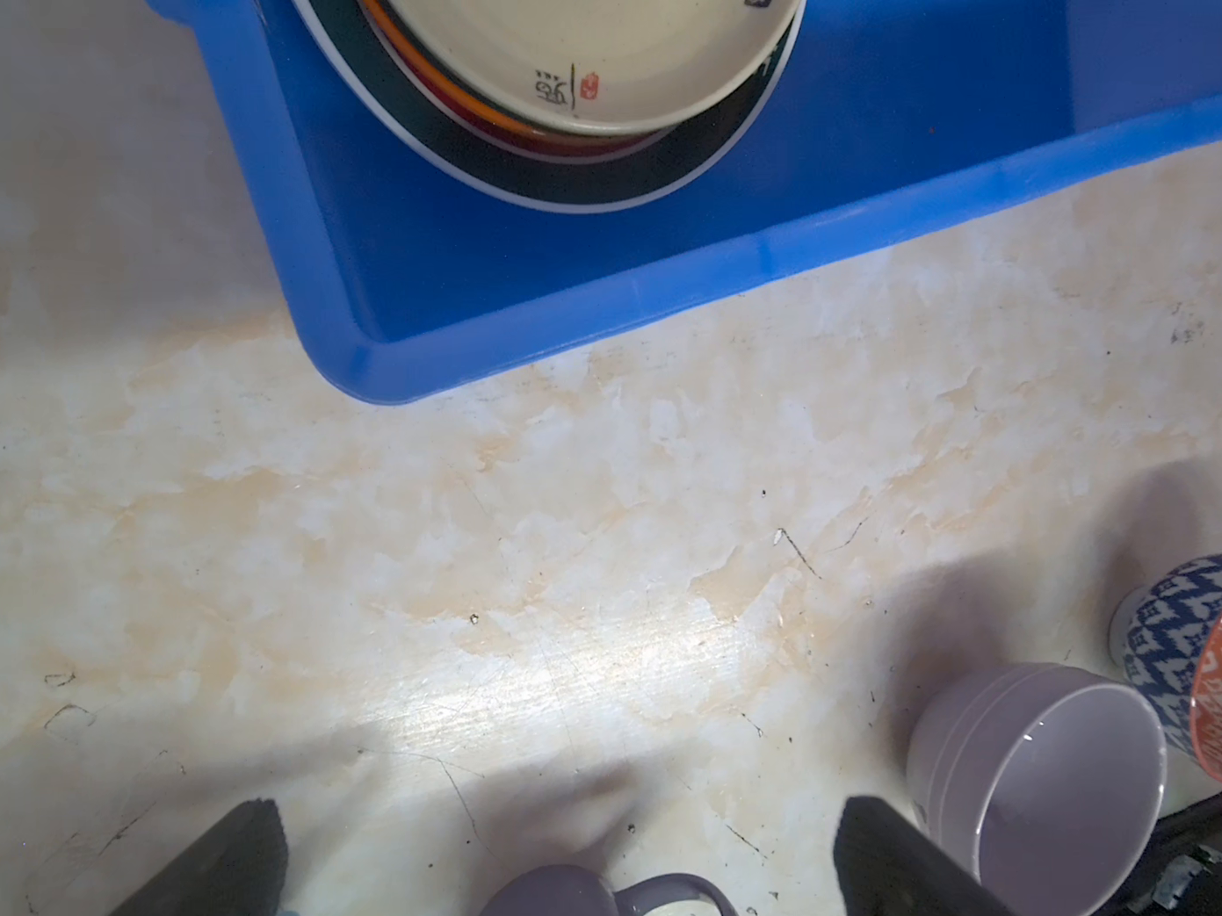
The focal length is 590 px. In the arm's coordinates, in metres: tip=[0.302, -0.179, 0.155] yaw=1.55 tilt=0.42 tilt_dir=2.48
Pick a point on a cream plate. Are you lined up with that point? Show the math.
Cream plate: pixel (569, 54)
Going straight down, the gripper lands at: (450, 592)
Gap right in the picture ~ 0.036 m
Gap up in the picture ~ 0.169 m
Picture right, in the arm's axes = (cos(yaw), sin(yaw)) = (cos(1.55), sin(1.55)) = (0.021, 1.000)
Picture up, in the arm's axes = (-sin(yaw), cos(yaw)) = (-1.000, 0.021)
Move = gap right * picture right + gap up * picture up = 0.036 * (0.021, 1.000) + 0.169 * (-1.000, 0.021) = (-0.168, 0.040) m
Goal = tip + move = (0.302, -0.179) + (-0.168, 0.040) = (0.134, -0.139) m
Distance to move = sqrt((-0.168)**2 + 0.040**2) = 0.173 m
Lined up (within 0.02 m)? 0.173 >= 0.02, so no
